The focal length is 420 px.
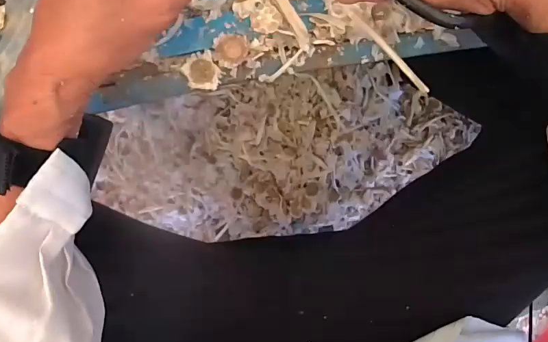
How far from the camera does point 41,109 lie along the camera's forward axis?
6.72 inches

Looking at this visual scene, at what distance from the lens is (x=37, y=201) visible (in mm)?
175

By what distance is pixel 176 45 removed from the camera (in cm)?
29.9

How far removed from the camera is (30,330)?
17.3 cm

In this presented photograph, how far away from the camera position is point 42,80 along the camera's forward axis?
0.170 m

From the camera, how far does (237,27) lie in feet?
0.971

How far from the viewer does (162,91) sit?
30.3 cm
